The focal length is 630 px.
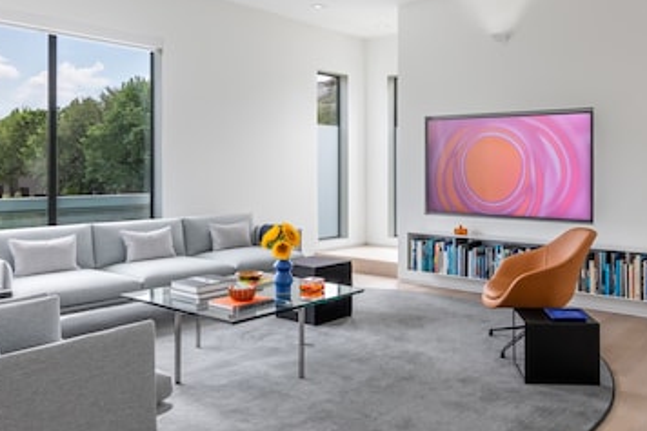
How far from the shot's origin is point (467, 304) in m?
5.67

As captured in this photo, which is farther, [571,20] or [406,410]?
[571,20]

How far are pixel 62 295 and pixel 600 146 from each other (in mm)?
4468

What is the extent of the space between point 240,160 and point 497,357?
4.02 meters

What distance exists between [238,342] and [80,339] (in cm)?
221

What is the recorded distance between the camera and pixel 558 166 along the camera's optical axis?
556 centimetres

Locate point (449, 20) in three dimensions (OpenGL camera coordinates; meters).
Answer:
(1.32, 2.01, -6.41)

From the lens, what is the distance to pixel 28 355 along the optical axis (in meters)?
2.30

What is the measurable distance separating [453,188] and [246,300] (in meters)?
3.19

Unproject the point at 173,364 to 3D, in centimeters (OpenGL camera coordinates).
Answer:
(-93, -94, -412)

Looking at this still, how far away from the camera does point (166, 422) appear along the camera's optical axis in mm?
3223

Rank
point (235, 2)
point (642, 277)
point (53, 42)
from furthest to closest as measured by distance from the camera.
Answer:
1. point (235, 2)
2. point (53, 42)
3. point (642, 277)

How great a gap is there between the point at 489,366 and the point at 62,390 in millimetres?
2518

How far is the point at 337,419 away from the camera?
3170 millimetres

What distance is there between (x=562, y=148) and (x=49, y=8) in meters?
4.58

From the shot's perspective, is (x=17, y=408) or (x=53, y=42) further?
(x=53, y=42)

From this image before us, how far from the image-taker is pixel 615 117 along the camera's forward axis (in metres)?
5.24

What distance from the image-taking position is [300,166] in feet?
25.8

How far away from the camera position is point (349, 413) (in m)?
3.24

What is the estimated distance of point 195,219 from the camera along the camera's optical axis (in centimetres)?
630

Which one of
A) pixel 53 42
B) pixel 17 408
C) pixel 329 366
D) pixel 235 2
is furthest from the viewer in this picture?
pixel 235 2

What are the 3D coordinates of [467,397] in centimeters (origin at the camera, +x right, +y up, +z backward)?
(80, -101, -338)

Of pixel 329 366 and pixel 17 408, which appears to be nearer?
pixel 17 408
